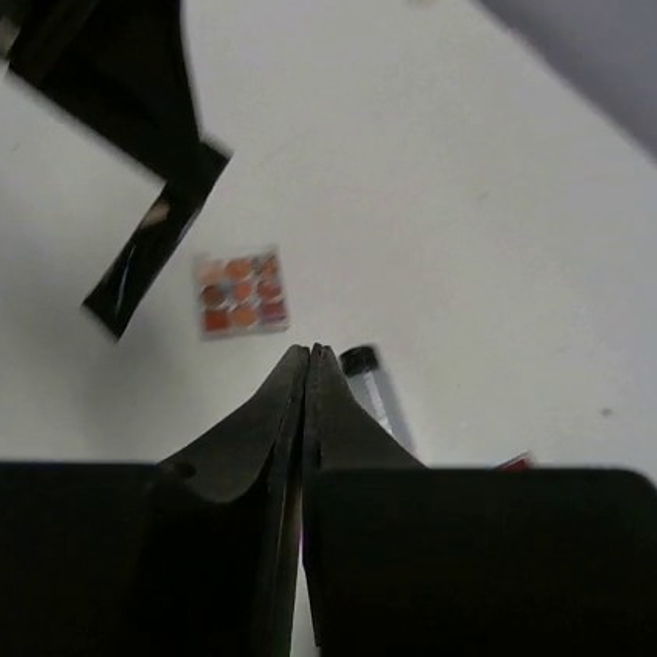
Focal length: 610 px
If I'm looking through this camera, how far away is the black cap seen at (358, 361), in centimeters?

It's 42.2 cm away.

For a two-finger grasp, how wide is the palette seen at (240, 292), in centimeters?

About 6.5 cm across.

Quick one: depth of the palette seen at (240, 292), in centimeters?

Close to 46.9 cm.

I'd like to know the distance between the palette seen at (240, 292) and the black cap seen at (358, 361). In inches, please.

Around 4.4 in.

